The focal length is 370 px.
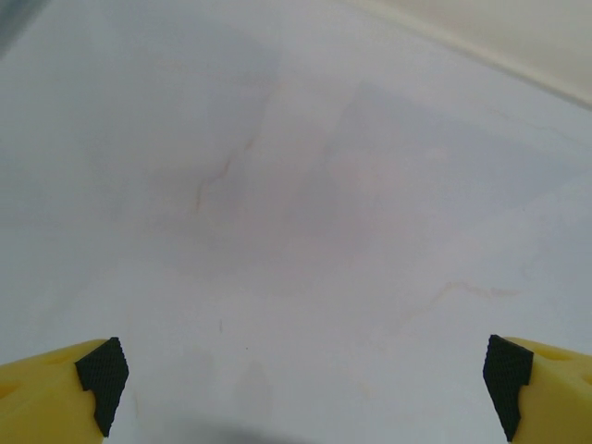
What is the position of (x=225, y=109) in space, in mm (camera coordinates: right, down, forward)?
(-62, -97, 316)

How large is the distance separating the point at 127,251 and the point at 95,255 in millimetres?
20

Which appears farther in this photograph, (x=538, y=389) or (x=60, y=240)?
(x=60, y=240)

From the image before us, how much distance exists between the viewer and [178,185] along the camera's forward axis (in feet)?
0.919

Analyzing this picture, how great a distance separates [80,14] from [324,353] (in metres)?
0.350

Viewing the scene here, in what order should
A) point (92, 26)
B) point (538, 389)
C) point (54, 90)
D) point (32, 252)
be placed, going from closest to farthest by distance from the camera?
point (538, 389) < point (32, 252) < point (54, 90) < point (92, 26)

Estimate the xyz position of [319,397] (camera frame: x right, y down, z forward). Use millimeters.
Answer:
(16, 121, 250)

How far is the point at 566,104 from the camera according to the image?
0.449m

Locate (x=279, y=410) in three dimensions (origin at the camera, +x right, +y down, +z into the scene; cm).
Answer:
(-1.1, 12.6, 24.1)

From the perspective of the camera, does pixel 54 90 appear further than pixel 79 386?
Yes

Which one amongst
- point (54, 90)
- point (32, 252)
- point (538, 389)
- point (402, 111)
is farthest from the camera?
point (402, 111)

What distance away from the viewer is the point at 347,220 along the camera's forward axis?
1.006ft

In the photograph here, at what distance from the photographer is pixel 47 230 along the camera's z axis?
24.4 cm

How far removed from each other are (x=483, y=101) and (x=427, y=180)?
0.478 ft

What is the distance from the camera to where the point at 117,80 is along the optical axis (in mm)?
300

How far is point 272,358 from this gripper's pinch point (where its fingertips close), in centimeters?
17.0

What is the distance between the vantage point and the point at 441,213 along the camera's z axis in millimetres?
335

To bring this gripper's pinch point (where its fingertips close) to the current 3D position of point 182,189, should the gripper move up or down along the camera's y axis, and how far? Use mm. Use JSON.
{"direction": "up", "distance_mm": 60}

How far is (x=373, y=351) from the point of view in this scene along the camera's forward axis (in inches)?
10.68

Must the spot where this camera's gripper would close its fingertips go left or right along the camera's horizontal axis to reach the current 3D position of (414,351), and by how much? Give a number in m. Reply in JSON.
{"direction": "right", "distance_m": 0.090}

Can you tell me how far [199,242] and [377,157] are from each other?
181 mm

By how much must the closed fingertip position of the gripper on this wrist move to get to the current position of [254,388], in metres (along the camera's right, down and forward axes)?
(-0.029, 0.077, 0.148)

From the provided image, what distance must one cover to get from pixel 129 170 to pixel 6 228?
3.39 inches

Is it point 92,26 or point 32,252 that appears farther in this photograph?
point 92,26

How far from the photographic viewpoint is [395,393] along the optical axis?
0.264m

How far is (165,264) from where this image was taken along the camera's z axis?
256 millimetres

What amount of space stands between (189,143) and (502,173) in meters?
0.312
